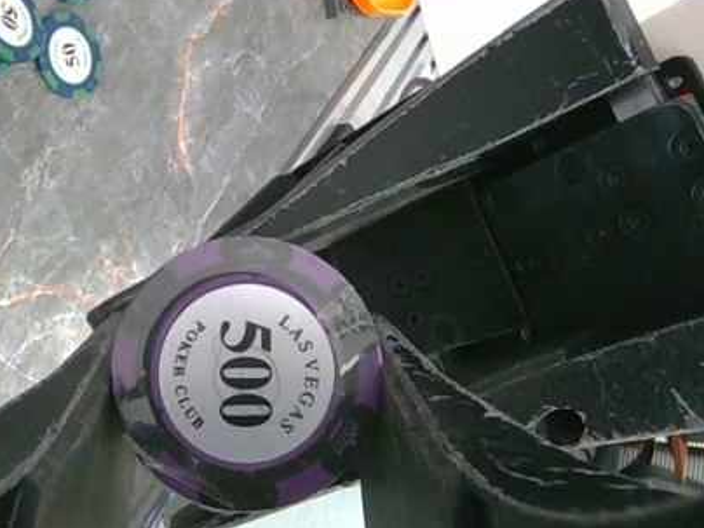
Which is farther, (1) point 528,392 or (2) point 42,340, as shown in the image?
(2) point 42,340

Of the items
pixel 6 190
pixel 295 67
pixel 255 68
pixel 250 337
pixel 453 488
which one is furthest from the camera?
pixel 295 67

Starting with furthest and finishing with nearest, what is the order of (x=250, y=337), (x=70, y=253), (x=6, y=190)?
(x=70, y=253), (x=6, y=190), (x=250, y=337)

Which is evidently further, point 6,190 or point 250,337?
point 6,190

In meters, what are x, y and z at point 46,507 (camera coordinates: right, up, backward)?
(-0.026, -0.021, -0.062)

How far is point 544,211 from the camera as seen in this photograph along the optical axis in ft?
0.56

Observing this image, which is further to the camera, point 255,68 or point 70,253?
point 255,68

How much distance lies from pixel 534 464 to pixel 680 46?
0.378ft

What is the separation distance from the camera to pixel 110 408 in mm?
92

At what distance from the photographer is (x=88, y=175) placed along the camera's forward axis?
352 mm

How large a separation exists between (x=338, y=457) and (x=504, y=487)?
0.150 ft

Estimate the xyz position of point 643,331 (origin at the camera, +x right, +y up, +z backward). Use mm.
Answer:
(58, -13, -160)

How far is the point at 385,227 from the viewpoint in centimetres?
19.3

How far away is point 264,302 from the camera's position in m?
0.11

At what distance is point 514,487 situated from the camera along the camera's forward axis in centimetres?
7.0

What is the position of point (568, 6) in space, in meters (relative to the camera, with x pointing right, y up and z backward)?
(0.041, 0.049, -0.148)

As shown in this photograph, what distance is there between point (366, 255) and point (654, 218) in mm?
69

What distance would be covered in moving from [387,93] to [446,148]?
52.5cm

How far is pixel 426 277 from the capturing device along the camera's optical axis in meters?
0.19

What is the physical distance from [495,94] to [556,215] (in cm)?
3.2

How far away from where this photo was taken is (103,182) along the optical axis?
0.36 m

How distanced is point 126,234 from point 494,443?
321 mm

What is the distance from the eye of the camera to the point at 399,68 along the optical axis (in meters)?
0.69
